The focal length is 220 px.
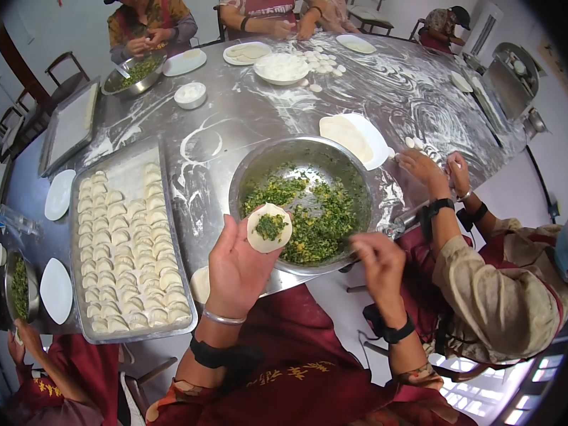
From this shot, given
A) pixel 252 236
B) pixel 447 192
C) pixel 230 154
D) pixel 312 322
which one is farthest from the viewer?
pixel 230 154

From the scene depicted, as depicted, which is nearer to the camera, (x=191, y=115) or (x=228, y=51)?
(x=191, y=115)

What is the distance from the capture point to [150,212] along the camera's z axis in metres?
0.428

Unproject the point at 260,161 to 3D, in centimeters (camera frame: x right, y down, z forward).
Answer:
(-4.9, -10.8, 45.0)

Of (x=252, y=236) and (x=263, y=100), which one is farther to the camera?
(x=263, y=100)

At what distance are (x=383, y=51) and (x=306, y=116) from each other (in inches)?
30.17

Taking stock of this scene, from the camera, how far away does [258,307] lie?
469 millimetres

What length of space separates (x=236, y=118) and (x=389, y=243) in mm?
498

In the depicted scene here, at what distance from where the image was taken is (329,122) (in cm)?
53.9

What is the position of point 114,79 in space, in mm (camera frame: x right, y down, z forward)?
(-696, -563, 571)

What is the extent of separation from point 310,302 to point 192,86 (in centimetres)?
70.9

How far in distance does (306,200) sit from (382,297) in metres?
0.276

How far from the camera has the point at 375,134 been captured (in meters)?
0.544

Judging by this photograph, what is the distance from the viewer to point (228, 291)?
0.805 ft

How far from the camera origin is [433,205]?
38.1cm

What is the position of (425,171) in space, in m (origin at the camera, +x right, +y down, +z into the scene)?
(0.331, -0.094, 0.421)

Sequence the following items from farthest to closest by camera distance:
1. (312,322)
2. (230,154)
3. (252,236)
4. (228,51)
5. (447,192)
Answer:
(228,51)
(230,154)
(312,322)
(447,192)
(252,236)

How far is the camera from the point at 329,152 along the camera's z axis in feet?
1.512

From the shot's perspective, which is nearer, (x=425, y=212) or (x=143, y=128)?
(x=425, y=212)

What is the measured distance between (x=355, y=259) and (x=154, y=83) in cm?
87.9

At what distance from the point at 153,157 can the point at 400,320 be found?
66.0 centimetres

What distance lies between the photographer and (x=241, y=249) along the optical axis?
29.6 cm

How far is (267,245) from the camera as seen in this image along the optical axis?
30.6 cm
